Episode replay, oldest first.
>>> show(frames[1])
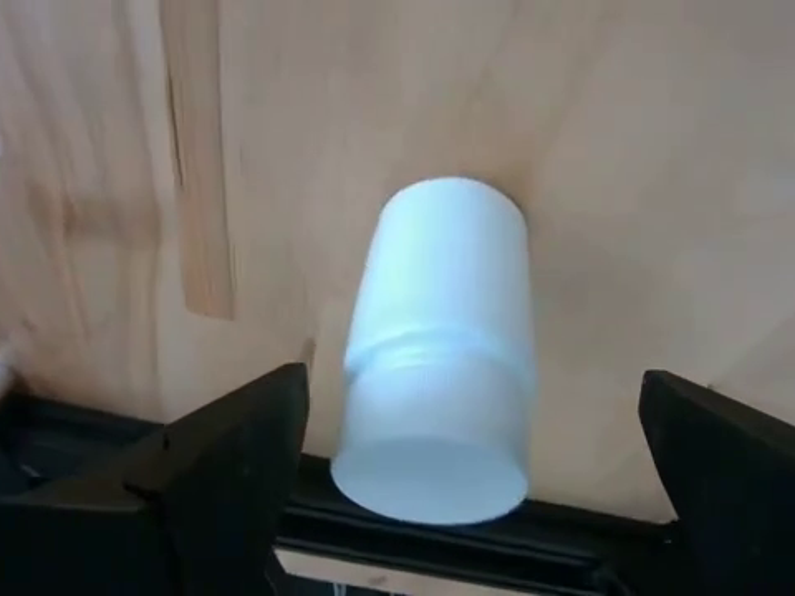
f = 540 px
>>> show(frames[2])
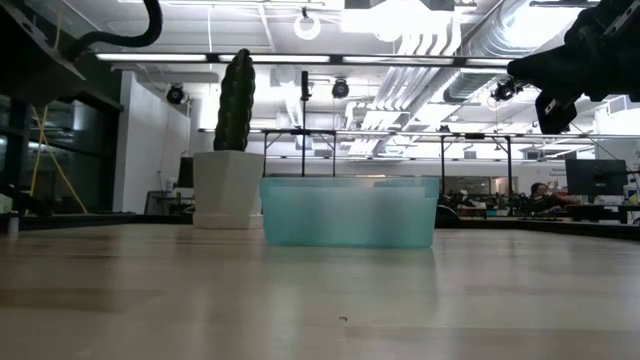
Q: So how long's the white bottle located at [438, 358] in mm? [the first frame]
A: 78 millimeters
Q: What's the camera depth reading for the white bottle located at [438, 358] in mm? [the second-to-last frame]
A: 93 millimeters
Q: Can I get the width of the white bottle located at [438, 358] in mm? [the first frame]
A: 37 millimeters
